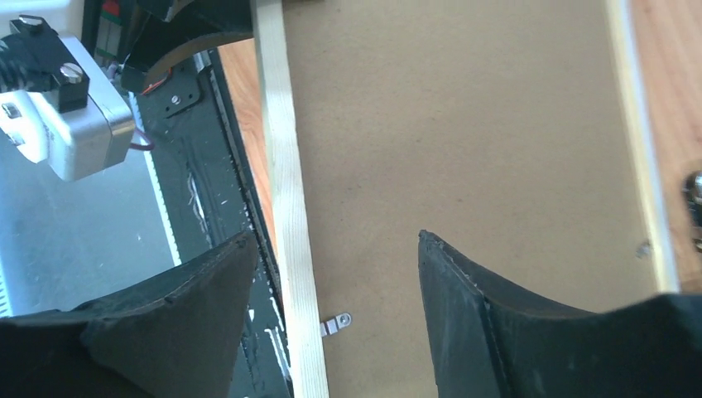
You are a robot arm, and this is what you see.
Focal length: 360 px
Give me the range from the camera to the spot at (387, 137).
That's 220 mm.

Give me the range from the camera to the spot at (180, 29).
That's 182 mm.

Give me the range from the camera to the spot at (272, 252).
That's 441 mm.

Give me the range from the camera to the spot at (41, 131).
That's 116 mm.

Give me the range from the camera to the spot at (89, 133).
That's 118 mm.

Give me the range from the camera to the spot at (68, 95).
That's 111 mm.

